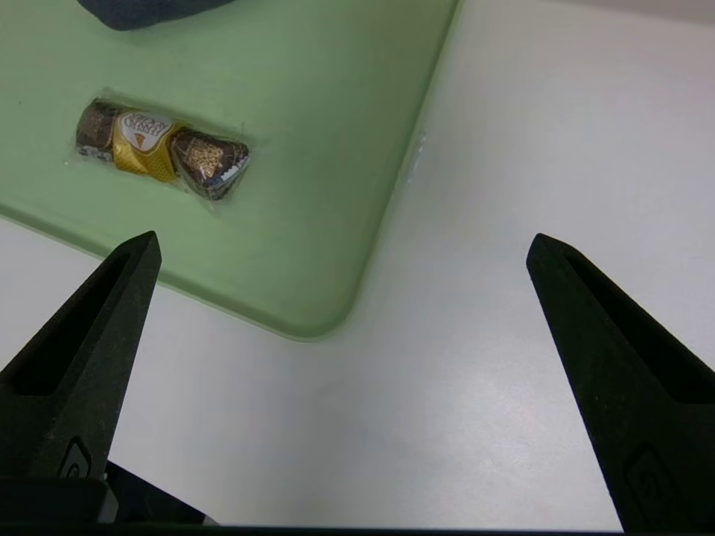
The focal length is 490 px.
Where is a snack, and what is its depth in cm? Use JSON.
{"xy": [129, 136], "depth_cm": 29.6}
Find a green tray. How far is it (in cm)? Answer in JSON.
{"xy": [298, 71], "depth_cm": 30.1}
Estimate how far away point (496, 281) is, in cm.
27.3
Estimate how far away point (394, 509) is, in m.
0.294
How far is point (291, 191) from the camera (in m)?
0.305
